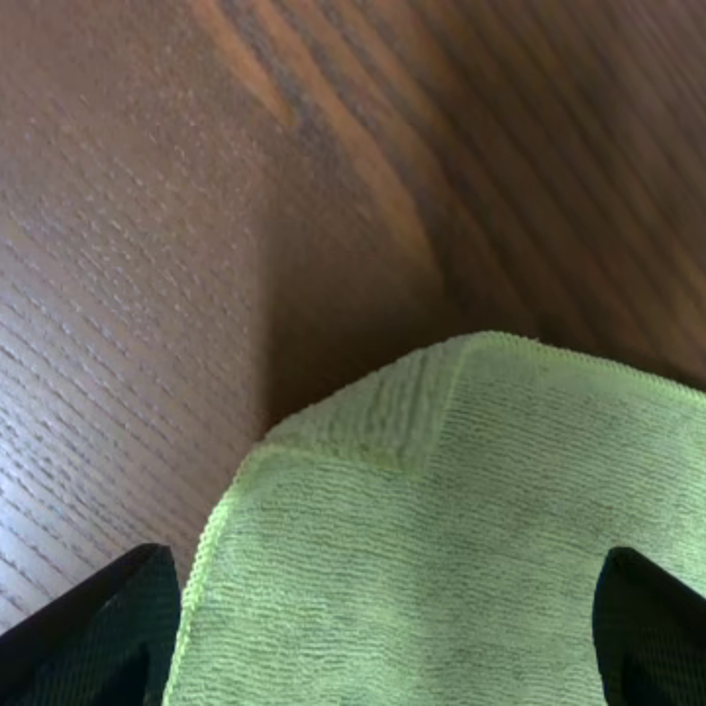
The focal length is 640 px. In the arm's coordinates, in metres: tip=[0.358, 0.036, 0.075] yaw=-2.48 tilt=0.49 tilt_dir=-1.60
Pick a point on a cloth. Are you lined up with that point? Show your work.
Cloth: at (422, 516)
Spot straight below the gripper: (283, 454)
Gap right in the image ≈ 0.040 m
Gap up in the image ≈ -0.021 m
Image right, in the arm's axes = (cos(yaw), sin(yaw)) = (cos(-2.48), sin(-2.48)) = (-0.789, -0.614)
Image up, in the arm's axes = (-sin(yaw), cos(yaw)) = (0.614, -0.789)
Move = gap right × image right + gap up × image up = 0.040 × (-0.789, -0.614) + (-0.021) × (0.614, -0.789) = (-0.044, -0.008) m
Goal = tip + move = (0.358, 0.036) + (-0.044, -0.008) = (0.314, 0.028) m
Length of the move = √((-0.044)² + (-0.008)²) = 0.045 m
Lined up (within 0.02 m)? 0.045 ≥ 0.02, so no
